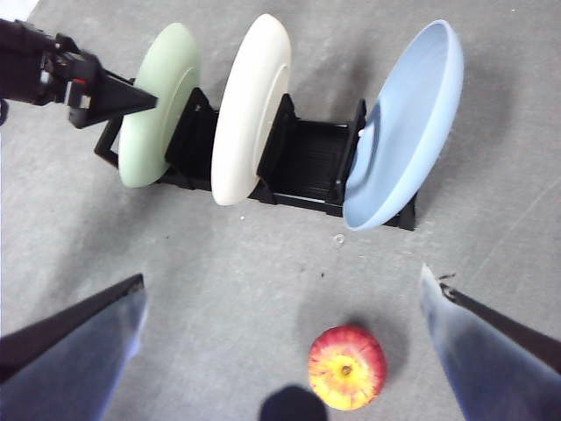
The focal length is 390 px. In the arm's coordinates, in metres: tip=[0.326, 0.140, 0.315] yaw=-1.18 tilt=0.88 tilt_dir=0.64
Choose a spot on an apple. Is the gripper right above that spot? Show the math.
Apple: at (345, 359)
Spot straight below the gripper: (363, 362)
Offset right in the image ≈ -0.015 m
Offset up in the image ≈ 0.003 m
Image right, in the arm's axes = (cos(yaw), sin(yaw)) = (cos(-1.18), sin(-1.18)) = (0.381, -0.925)
Image up, in the arm's axes = (-sin(yaw), cos(yaw)) = (0.925, 0.381)
Move = offset right · image right + offset up · image up = -0.015 · (0.381, -0.925) + 0.003 · (0.925, 0.381) = (-0.003, 0.015) m
Target = tip + move = (0.326, 0.140) + (-0.003, 0.015) = (0.323, 0.155) m
Distance to move = √((-0.003)² + 0.015²) = 0.015 m
Lined up (within 0.02 m)? 0.015 < 0.02, so yes
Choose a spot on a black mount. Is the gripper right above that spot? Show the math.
Black mount: at (307, 160)
Spot straight below the gripper: (363, 362)
Offset right in the image ≈ -0.054 m
Offset up in the image ≈ 0.241 m
Image right, in the arm's axes = (cos(yaw), sin(yaw)) = (cos(-1.18), sin(-1.18)) = (0.381, -0.925)
Image up, in the arm's axes = (-sin(yaw), cos(yaw)) = (0.925, 0.381)
Move = offset right · image right + offset up · image up = -0.054 · (0.381, -0.925) + 0.241 · (0.925, 0.381) = (0.202, 0.142) m
Target = tip + move = (0.326, 0.140) + (0.202, 0.142) = (0.528, 0.282) m
Distance to move = √(0.202² + 0.142²) = 0.247 m
Lined up (within 0.02 m)? 0.247 ≥ 0.02, so no
